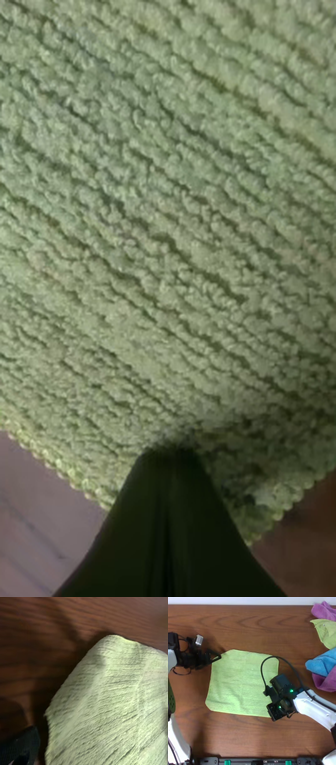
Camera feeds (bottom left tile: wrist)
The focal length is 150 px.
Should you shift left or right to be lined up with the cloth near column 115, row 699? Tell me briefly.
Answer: Right, as far as I can tell.
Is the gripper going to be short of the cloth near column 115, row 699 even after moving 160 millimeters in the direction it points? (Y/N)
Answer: N
